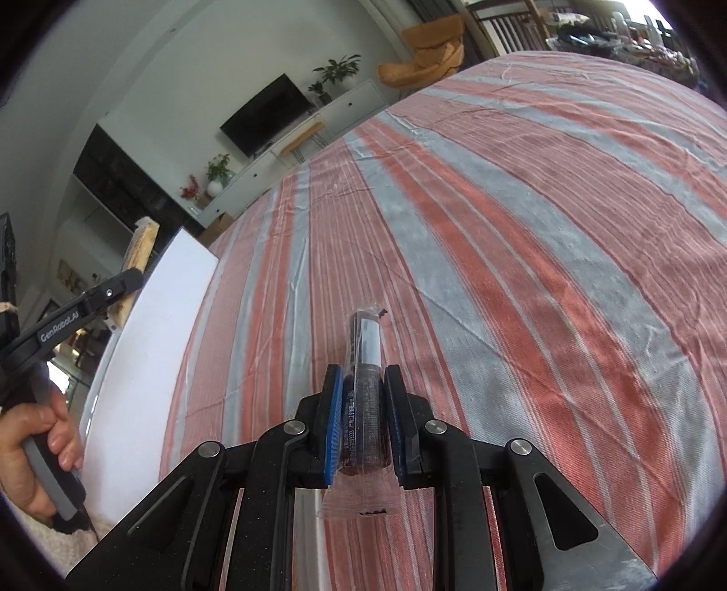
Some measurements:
Between the spot at x=374, y=463 and the spot at x=193, y=202, the one that lies farther from the camera is the spot at x=193, y=202.
Between the spot at x=218, y=366 and the spot at x=360, y=131, the one that lies farther from the camera is the spot at x=360, y=131.
Between the spot at x=347, y=106 and the spot at x=223, y=220, the one that lies farther from the camera is the spot at x=223, y=220.
From the look of it, the spot at x=174, y=114 is 206 cm from the camera.
Straight-line distance, the spot at x=223, y=220 to the spot at x=174, y=114: 145 cm.
